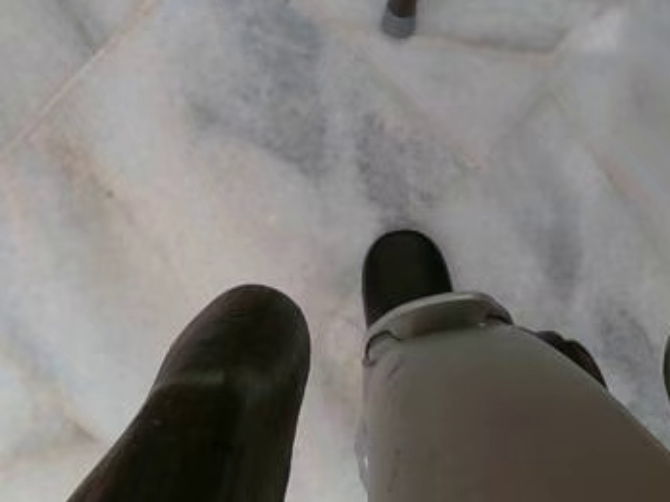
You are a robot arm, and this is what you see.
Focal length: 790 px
<question>Depth reading at the floor at [49, 120], in cm? Use a full sentence.</question>
<answer>From the viewpoint of this photo, the floor at [49, 120] is 63.4 centimeters away.</answer>
<question>Give the 3D distance separating the spot at [563, 172] and the floor at [49, 120]. I need it in cm. Use a full sentence.</question>
<answer>The straight-line distance between the spot at [563, 172] and the floor at [49, 120] is 39.8 centimeters.</answer>
<question>Please tell me the depth of the spot at [472, 147] as seen from the camera. I need it in cm. Use a full sentence.</question>
<answer>Relative to the camera, the spot at [472, 147] sits at a depth of 61.3 centimeters.</answer>
<question>What's the camera's distance to the spot at [24, 374], in cm? Use a full sentence.</question>
<answer>From where the picture was taken, the spot at [24, 374] is about 64.0 centimeters away.</answer>
<question>From where this photo was taken, how far away is the spot at [153, 277], in cm? Use a full sentence.</question>
<answer>The spot at [153, 277] appears at a camera distance of 63.2 centimeters.</answer>
<question>how far away is the spot at [64, 56] from the camera in this shot
I need it in cm. Use a full sentence.</question>
<answer>The photo places the spot at [64, 56] at a depth of 63.2 centimeters.</answer>
<question>Straight-line distance, the spot at [334, 399] to the spot at [64, 56], in cm? Use a full sentence.</question>
<answer>Going straight from the spot at [334, 399] to the spot at [64, 56] covers 33.4 centimeters.</answer>
<question>How far is the spot at [563, 172] from where the picture was taken, in cm? Use a full sentence.</question>
<answer>The estimated depth of the spot at [563, 172] from the camera is 60.9 centimeters.</answer>
